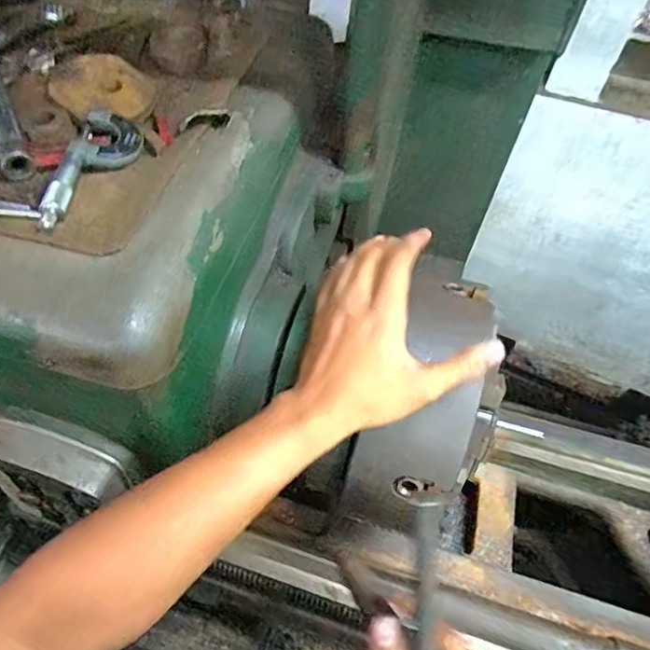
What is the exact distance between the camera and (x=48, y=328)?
0.33 metres

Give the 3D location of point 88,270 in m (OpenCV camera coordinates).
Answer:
(-0.163, -0.037, 0.348)

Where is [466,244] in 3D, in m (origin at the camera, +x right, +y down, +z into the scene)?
(0.324, -0.188, 1.325)

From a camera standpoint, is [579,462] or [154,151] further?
[579,462]

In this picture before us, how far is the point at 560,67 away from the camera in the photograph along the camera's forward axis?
1.28 m

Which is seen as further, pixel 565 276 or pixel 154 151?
pixel 565 276

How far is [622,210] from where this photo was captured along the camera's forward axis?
1.47 metres

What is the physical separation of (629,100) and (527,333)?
0.72m

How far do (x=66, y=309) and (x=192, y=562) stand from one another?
0.621 ft

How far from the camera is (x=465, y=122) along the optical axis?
3.619 ft

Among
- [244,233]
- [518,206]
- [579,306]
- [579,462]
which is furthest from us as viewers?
[579,306]

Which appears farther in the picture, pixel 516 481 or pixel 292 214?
pixel 516 481

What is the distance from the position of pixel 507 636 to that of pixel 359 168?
0.49 meters

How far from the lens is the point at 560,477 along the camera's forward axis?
755mm

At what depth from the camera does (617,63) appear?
126.1 centimetres

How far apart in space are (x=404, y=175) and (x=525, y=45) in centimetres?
30.4

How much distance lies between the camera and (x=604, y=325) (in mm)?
1699

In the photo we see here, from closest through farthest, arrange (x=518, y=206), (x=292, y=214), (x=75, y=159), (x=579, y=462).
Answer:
(x=75, y=159), (x=292, y=214), (x=579, y=462), (x=518, y=206)

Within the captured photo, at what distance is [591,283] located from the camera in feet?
5.35

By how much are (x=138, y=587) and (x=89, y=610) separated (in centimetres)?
3.1

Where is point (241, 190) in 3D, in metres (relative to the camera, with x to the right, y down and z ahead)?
(-0.072, -0.111, 0.441)

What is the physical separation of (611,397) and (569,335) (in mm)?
292

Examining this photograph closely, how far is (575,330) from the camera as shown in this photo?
1.74 m
